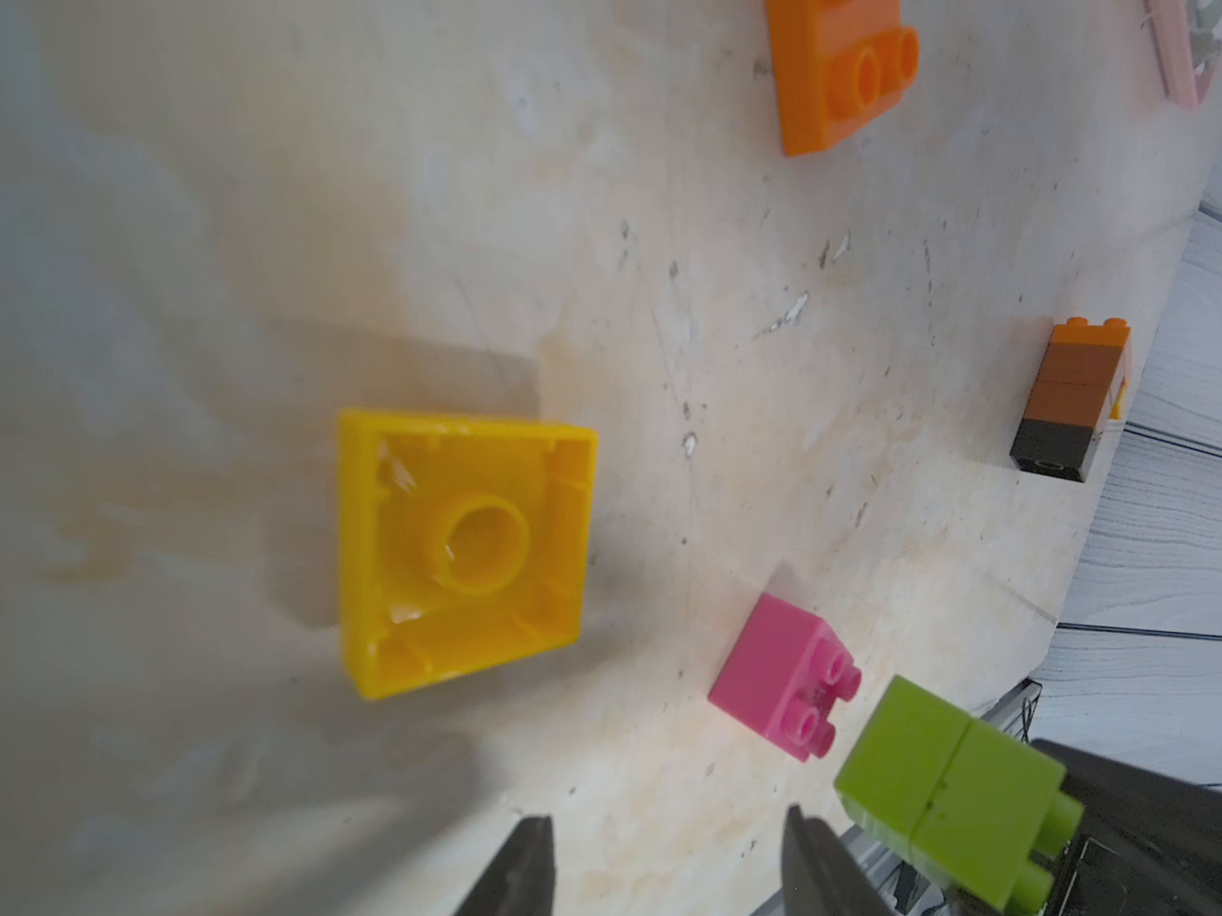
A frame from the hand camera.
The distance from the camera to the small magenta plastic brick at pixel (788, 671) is 14 centimeters.
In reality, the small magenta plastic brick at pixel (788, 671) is 3 centimeters wide.
